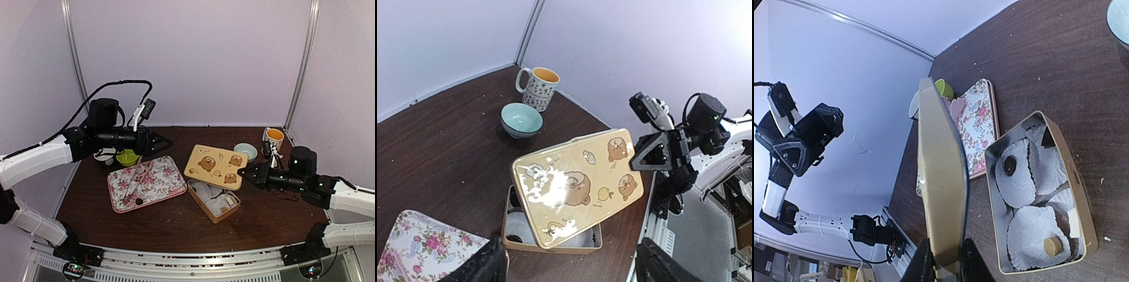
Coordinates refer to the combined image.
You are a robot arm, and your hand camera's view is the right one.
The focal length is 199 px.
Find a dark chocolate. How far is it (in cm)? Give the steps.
Position in the image: (1010, 165)
Edges: (1009, 156), (1009, 176)
Apparent size = 176 − 156 = 20 px
True size ≈ 3.1 cm
Distance from the camera = focal length × true size ÷ apparent size = 199 × 3.1 ÷ 20 = 30.8 cm
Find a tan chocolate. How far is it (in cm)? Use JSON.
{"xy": [1052, 245], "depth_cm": 18.8}
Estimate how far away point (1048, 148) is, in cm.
24.9
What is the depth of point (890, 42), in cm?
83.4
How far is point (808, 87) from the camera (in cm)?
65.4
